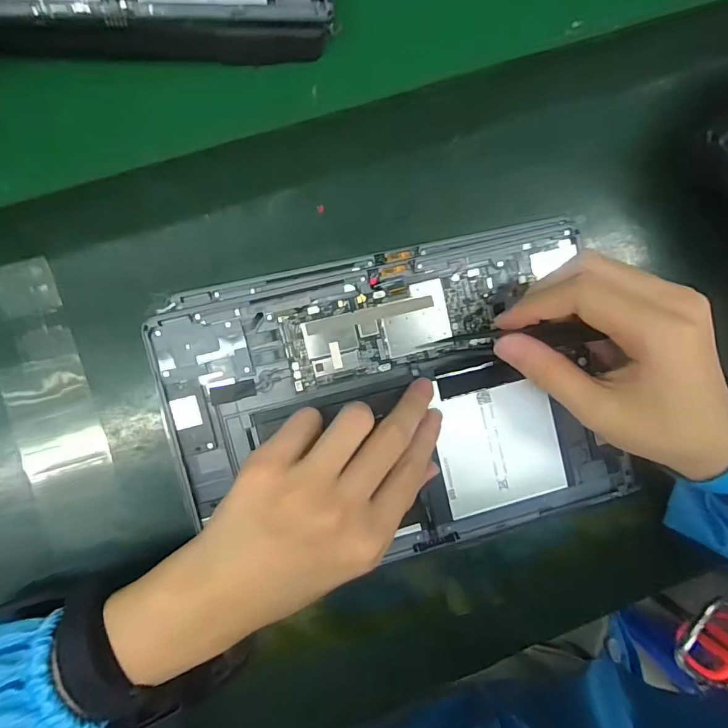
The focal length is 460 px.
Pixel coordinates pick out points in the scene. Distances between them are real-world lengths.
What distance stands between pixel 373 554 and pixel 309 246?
0.649ft

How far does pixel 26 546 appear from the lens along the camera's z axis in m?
0.282

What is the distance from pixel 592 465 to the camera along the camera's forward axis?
28.0cm

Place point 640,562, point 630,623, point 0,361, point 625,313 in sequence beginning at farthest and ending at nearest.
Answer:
1. point 630,623
2. point 640,562
3. point 0,361
4. point 625,313

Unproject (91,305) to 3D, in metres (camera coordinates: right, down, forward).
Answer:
(-0.169, -0.036, 0.285)

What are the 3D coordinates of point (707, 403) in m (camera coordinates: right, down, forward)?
(0.164, 0.019, 0.219)

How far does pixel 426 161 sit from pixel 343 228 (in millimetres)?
72

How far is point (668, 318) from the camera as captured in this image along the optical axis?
19.9 cm

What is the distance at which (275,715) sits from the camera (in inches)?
14.01

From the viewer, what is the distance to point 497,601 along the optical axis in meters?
0.418

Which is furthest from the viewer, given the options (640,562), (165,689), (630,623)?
(630,623)

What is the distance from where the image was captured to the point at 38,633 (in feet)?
0.755

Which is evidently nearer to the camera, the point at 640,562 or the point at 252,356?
the point at 252,356

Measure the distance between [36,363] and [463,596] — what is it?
39.6cm

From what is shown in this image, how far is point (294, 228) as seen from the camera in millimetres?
304

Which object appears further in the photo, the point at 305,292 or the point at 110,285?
the point at 110,285

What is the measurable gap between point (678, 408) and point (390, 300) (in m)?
0.153

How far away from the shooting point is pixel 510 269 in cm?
27.1

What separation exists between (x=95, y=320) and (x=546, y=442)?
287 millimetres

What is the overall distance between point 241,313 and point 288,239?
0.080 m

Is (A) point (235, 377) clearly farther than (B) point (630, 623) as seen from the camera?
No

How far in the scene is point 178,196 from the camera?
289 millimetres

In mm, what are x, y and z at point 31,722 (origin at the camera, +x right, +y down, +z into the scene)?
(-152, 165, 210)
